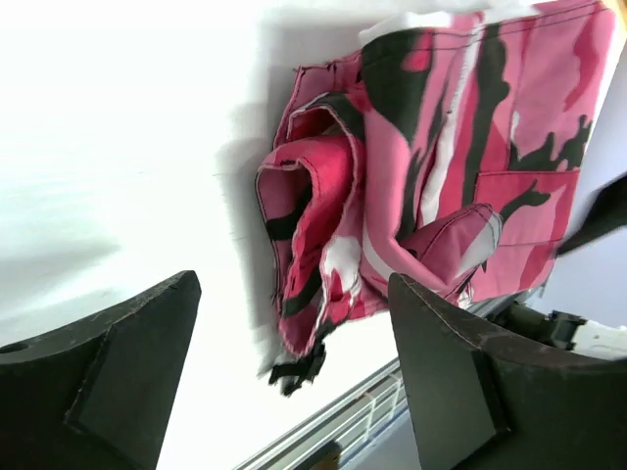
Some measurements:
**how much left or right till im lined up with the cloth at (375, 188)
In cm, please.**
Approximately 3.6 centimeters to the right.

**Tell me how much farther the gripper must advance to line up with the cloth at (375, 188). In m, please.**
About 0.046 meters, forward only.

